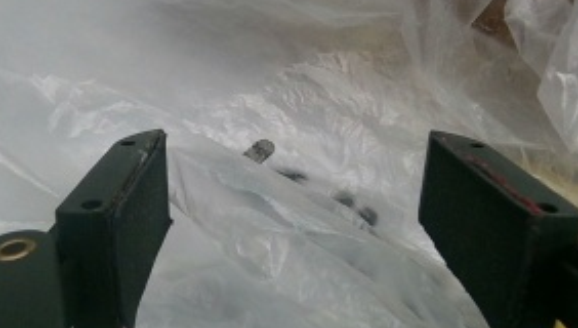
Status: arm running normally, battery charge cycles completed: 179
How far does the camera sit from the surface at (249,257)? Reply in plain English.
In this image, the depth of the surface at (249,257) is roughly 12.7 centimeters.
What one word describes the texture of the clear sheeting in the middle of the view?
Wrinkled
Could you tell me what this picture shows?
Two dark gripper jaws reach toward crumpled translucent plastic, with a few small dark objects lying on or under it.
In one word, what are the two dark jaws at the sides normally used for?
Gripping
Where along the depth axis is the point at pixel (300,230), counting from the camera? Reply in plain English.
The distance from the camera to the point at pixel (300,230) is 13.5 centimeters.
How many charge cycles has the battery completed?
179 cycles
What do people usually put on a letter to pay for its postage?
A postage stamp
